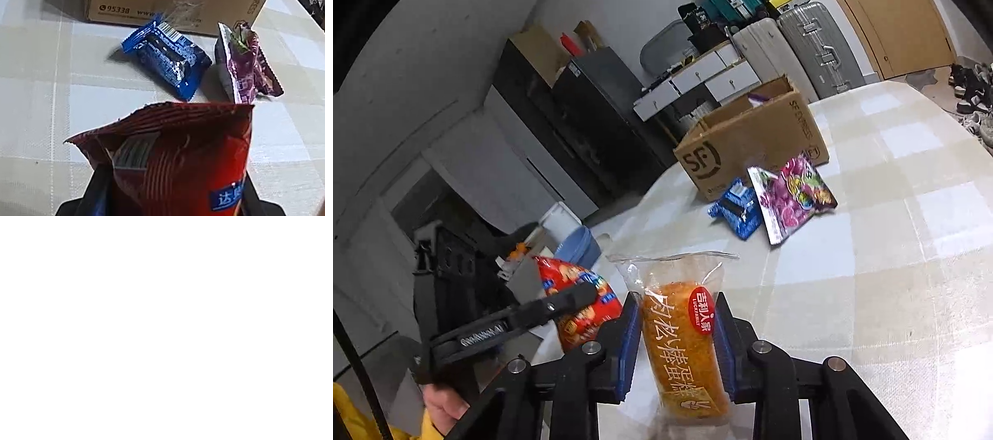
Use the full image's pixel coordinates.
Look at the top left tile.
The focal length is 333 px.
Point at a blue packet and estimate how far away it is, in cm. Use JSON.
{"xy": [167, 54], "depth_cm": 29.4}
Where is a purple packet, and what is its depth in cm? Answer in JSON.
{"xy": [246, 64], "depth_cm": 30.5}
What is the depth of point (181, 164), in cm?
8.7
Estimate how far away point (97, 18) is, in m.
0.33
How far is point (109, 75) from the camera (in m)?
0.28
